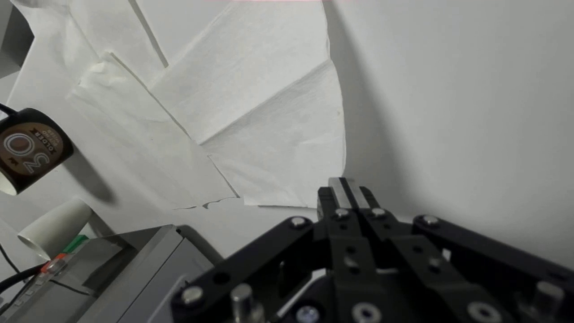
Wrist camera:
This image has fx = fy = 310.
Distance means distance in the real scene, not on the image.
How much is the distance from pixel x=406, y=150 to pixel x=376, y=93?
~5.1 centimeters

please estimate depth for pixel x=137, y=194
~46.4 centimeters

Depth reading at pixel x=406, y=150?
~22.8 centimeters

